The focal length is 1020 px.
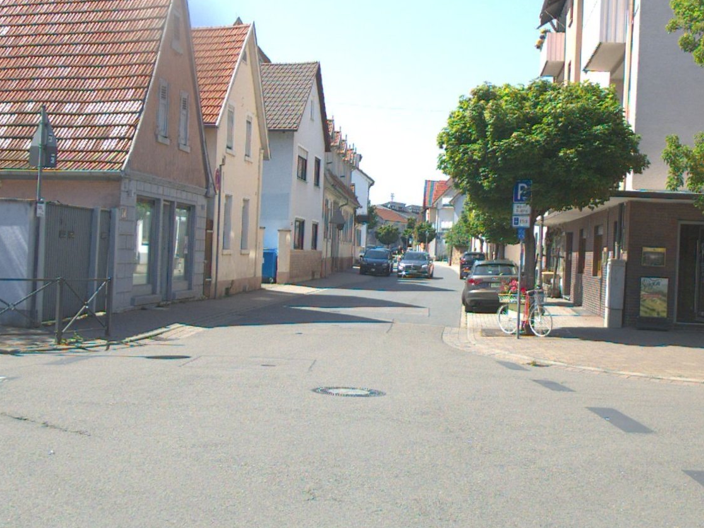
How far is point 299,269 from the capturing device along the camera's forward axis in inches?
1691

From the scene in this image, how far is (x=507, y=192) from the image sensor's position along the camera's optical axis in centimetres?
2057

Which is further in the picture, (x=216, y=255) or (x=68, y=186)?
(x=216, y=255)

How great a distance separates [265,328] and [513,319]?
528 centimetres

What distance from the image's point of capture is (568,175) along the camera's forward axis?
64.9ft

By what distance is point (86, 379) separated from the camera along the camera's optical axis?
11008mm

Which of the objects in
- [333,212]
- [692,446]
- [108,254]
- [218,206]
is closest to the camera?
[692,446]

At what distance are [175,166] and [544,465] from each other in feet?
60.5

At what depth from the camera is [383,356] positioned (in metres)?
15.4

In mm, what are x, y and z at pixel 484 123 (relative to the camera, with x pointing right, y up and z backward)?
(2659, 2686, -20388)

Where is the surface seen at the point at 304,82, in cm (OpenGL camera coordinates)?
(-202, 734, -4331)

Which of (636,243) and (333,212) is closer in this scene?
(636,243)

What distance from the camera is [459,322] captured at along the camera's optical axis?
80.3 ft

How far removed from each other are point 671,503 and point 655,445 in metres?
1.92

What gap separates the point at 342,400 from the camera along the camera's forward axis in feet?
32.4

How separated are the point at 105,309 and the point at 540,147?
915cm

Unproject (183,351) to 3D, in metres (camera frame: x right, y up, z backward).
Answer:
(-2.48, -1.23, -15.07)

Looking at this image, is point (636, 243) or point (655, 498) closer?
point (655, 498)

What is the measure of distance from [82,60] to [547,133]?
10.7 m

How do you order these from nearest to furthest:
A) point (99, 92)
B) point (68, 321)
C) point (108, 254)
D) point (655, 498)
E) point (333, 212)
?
point (655, 498)
point (68, 321)
point (108, 254)
point (99, 92)
point (333, 212)

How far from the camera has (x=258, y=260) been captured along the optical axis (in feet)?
112

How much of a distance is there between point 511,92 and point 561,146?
1538 millimetres

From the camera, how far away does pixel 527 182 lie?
2025 cm
